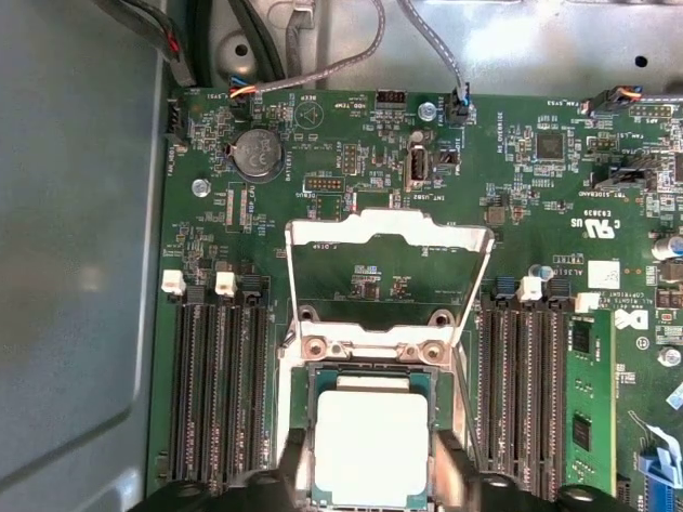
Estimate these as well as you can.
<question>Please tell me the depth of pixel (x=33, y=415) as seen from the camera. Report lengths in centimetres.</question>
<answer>Roughly 11.3 cm from the viewpoint.</answer>
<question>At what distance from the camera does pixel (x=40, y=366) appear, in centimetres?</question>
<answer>About 11.5 cm.</answer>
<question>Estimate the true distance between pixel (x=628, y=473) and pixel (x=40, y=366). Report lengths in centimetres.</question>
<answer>Approximately 21.3 cm.</answer>
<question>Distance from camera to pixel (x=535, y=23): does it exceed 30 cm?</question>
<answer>No.</answer>
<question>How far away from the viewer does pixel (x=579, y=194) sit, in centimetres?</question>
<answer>Its depth is about 17.9 cm.</answer>
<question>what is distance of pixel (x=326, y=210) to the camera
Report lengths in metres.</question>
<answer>Its depth is about 0.180 m.</answer>
